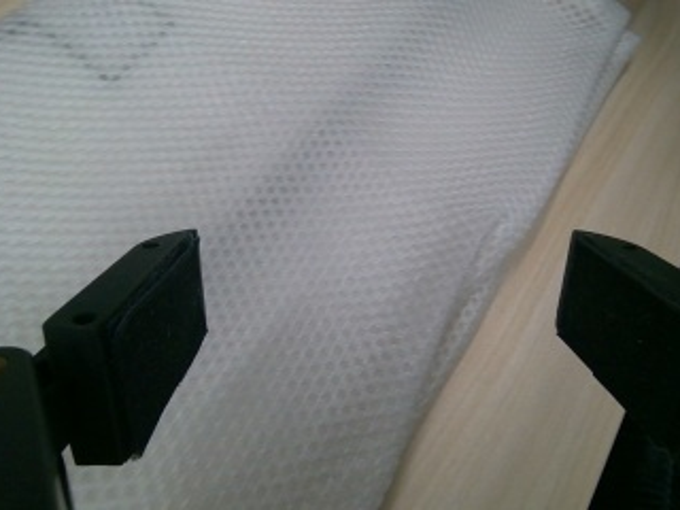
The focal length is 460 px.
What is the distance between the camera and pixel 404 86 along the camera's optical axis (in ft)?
0.608

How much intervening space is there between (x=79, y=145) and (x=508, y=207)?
15.4 centimetres

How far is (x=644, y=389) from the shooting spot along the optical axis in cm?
7.7

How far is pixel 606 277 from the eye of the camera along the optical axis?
0.086 m

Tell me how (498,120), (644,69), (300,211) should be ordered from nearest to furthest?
1. (300,211)
2. (498,120)
3. (644,69)

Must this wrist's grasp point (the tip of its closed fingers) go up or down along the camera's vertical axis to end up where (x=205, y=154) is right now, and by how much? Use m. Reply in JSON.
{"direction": "up", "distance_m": 0.037}

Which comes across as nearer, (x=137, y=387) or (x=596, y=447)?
(x=137, y=387)

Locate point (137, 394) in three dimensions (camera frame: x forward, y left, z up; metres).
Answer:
(0.073, 0.032, -0.022)

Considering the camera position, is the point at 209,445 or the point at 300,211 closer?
the point at 209,445

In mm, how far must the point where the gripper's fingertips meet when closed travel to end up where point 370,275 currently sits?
46

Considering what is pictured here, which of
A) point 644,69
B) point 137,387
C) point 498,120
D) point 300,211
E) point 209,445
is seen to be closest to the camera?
point 137,387

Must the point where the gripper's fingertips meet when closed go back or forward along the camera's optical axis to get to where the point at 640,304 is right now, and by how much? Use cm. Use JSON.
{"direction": "back", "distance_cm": 3.4}

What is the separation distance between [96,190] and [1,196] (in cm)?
2.8

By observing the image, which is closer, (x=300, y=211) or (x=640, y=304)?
(x=640, y=304)

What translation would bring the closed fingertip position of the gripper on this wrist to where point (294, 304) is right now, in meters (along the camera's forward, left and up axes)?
(0.039, 0.028, -0.014)

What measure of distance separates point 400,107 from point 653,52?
137mm

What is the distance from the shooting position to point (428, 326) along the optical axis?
6.07 inches

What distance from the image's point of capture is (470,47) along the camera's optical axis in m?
0.197

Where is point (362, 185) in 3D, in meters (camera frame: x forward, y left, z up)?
(0.168, -0.008, 0.025)

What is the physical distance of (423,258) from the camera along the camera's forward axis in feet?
0.531

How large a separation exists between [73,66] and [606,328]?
7.32 inches

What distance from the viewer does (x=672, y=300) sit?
0.071 m

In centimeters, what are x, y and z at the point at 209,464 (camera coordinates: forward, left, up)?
(13.1, 3.7, -5.9)

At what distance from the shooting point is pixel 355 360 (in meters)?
0.147

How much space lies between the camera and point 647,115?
0.662 feet

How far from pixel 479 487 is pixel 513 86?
156mm

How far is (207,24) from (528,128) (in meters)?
0.135
